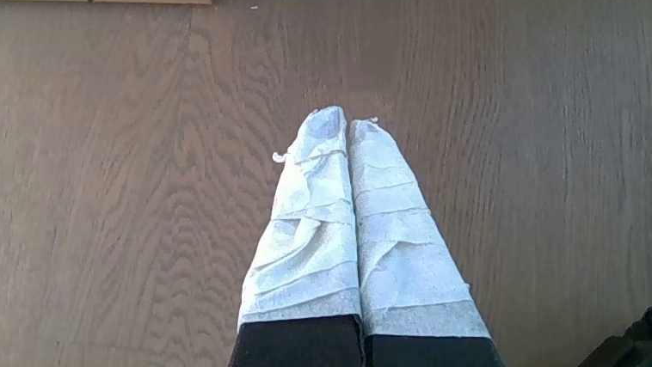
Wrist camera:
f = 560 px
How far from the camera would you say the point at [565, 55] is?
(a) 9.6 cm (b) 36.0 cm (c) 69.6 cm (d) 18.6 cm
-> (c)
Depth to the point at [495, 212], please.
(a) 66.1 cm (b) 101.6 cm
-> (a)
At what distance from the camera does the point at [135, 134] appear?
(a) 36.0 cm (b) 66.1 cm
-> (b)
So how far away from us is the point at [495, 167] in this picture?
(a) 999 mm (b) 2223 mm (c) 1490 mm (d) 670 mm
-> (d)
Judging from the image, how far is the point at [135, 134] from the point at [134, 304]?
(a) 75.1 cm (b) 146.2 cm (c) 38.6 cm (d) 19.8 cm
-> (d)
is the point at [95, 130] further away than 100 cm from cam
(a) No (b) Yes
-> (a)
